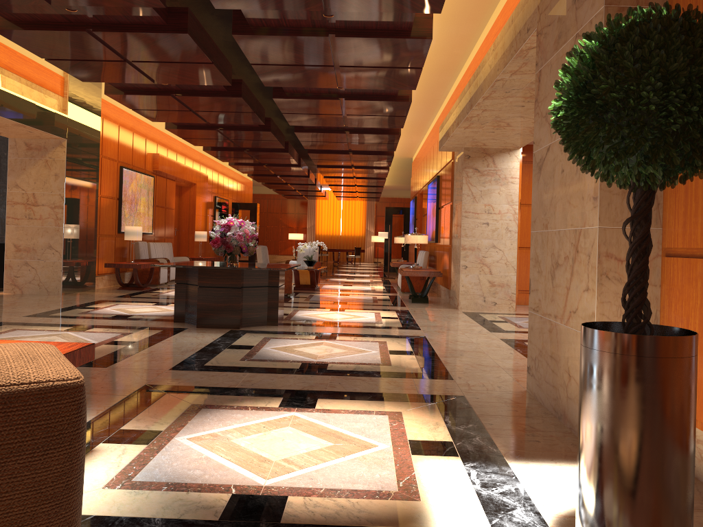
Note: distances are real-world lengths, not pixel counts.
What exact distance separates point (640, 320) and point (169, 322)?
21.1 feet

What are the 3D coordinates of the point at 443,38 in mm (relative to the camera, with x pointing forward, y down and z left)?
(9104, -3011, -1382)

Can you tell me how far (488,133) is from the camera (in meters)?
8.90

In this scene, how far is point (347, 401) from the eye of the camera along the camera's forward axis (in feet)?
13.5

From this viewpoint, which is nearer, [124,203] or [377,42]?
[377,42]

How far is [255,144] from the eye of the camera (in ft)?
46.1

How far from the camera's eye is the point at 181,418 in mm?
3588

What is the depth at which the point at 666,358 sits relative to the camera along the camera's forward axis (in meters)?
2.05

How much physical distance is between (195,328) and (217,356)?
1.80m

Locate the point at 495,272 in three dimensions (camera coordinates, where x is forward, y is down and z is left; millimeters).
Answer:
(10196, 552, -2411)

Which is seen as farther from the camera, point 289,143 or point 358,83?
point 289,143

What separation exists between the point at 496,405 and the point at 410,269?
742 centimetres

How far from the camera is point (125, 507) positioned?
239 centimetres

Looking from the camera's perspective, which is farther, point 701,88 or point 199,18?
point 199,18

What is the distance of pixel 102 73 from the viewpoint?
832 cm

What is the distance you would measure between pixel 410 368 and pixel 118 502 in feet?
10.4

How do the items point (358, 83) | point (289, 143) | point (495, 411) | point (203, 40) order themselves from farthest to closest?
point (289, 143)
point (358, 83)
point (203, 40)
point (495, 411)

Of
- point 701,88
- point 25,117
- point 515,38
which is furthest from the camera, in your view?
point 25,117

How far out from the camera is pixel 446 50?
9.67m

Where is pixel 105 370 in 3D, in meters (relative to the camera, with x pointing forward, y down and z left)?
(4.80, 1.04, 1.94)

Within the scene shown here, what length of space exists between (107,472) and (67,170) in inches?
362

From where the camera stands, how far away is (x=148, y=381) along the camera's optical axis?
448 cm

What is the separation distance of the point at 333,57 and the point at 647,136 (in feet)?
19.0
